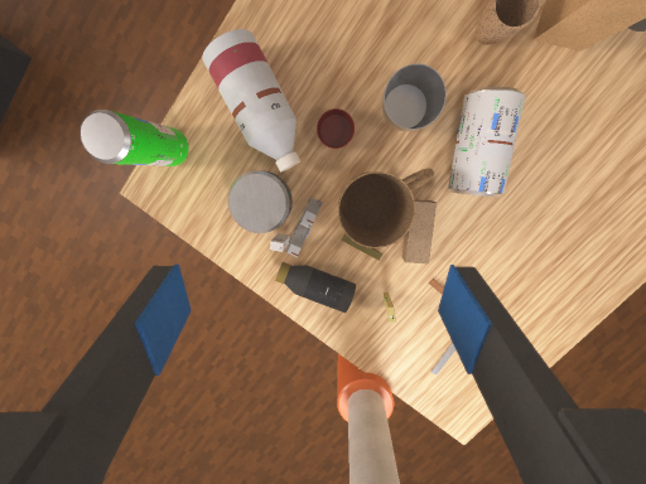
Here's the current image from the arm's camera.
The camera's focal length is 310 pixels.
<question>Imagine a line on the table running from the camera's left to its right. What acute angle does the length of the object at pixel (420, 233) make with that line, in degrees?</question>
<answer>87</answer>
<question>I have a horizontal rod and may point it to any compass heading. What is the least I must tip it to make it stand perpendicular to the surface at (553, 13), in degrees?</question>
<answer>0</answer>
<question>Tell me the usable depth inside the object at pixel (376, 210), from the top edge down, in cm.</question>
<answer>10.3</answer>
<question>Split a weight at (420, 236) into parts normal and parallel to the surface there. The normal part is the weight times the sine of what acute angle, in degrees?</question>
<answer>90</answer>
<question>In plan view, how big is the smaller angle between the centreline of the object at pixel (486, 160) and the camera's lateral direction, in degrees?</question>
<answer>85</answer>
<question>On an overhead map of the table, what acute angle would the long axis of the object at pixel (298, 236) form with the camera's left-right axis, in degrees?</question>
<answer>65</answer>
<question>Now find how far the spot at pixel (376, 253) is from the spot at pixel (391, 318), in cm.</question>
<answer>9.3</answer>
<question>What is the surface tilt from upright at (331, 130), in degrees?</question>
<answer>90</answer>
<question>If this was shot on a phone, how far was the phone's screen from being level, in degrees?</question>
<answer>13</answer>
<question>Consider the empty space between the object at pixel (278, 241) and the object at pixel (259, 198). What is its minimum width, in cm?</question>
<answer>0.9</answer>
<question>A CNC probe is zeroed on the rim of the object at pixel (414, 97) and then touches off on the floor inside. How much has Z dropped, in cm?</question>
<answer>5.5</answer>
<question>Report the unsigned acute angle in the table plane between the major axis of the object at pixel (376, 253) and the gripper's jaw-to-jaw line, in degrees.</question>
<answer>28</answer>
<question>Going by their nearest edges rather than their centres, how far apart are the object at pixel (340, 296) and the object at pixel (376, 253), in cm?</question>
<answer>4.6</answer>
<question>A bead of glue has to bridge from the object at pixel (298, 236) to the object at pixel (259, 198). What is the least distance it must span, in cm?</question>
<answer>1.7</answer>
